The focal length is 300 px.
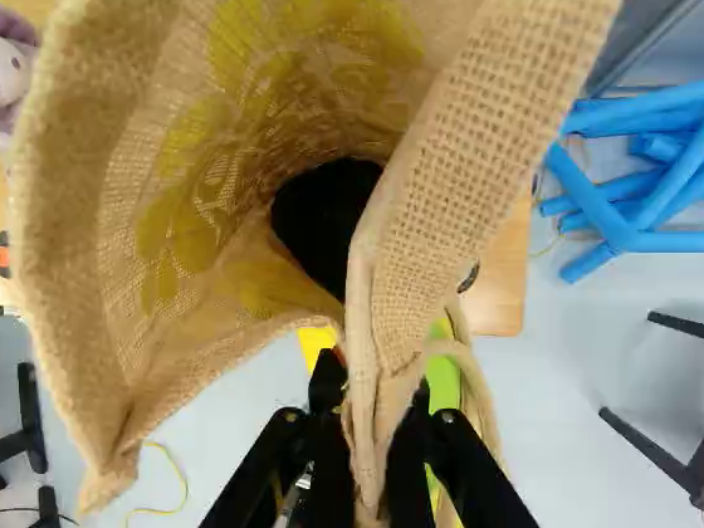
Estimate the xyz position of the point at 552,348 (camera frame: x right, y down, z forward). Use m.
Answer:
(0.751, 0.318, 1.058)

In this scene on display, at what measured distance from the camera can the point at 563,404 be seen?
1045 millimetres

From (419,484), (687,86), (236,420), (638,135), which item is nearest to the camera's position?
(419,484)

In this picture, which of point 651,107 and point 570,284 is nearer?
point 651,107

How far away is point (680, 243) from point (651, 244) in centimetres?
7.5

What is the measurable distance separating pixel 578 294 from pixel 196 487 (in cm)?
185.1

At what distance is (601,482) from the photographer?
1005 millimetres

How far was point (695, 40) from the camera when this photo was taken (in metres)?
0.74

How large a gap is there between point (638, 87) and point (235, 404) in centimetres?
184.5

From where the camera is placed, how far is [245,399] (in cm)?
128.7

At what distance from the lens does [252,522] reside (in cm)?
8.7

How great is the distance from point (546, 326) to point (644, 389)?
41.7cm

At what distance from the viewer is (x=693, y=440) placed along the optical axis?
94.3 cm

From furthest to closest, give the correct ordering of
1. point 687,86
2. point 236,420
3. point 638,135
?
point 236,420
point 638,135
point 687,86

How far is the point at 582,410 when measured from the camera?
3.379ft

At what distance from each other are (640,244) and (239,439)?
1.62m

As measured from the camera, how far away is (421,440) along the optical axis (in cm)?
10.8

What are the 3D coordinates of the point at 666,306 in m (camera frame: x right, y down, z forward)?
(1.122, 0.148, 0.982)

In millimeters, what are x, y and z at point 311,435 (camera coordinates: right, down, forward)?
(-17, 69, 116)

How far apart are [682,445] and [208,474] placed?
195.2cm

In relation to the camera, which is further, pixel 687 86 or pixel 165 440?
pixel 165 440

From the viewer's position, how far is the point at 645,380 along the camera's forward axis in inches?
38.88

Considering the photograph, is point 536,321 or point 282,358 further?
point 282,358
